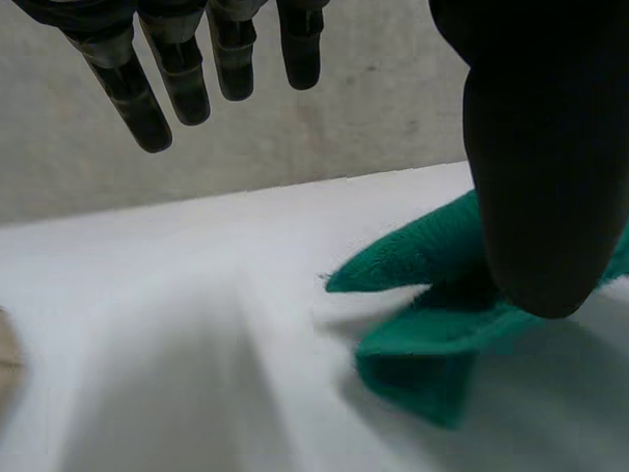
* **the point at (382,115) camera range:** 675 mm
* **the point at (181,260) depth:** 373 mm
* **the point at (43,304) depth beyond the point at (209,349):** 66 mm
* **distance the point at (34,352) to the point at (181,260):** 143 mm
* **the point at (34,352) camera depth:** 250 mm
